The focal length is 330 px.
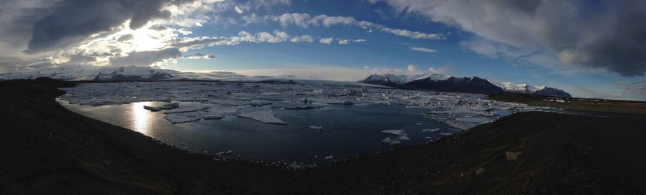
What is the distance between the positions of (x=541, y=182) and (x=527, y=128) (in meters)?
6.49

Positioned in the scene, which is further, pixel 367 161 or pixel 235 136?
pixel 235 136

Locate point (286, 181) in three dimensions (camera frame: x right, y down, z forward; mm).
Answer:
(-1417, 3298, 12938)

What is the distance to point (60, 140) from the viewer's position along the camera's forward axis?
10.7 m

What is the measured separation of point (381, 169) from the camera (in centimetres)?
1401

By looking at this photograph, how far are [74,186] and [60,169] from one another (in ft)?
3.08

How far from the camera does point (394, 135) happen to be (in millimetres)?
23797

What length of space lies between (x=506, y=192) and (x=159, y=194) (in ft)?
29.5

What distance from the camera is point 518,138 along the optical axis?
40.8 ft

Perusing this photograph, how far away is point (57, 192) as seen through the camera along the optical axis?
712 cm

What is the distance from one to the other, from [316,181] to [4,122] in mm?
10378

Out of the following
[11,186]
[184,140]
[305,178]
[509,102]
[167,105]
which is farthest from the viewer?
[509,102]

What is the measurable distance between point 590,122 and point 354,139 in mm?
12568

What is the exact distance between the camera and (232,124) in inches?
1084

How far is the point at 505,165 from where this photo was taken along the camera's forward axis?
9.57m

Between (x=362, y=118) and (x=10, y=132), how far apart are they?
2723 cm

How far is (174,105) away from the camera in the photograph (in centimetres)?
3969

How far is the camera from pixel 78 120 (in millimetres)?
18281

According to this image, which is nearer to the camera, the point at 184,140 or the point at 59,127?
the point at 59,127

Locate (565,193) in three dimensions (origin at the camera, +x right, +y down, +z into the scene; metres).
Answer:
(5.17, 2.05, 7.06)

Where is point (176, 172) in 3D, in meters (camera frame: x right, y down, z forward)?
(-5.58, 2.86, 12.63)

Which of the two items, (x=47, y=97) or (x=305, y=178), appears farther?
(x=47, y=97)

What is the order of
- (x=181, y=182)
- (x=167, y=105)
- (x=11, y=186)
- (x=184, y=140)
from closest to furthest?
(x=11, y=186) < (x=181, y=182) < (x=184, y=140) < (x=167, y=105)
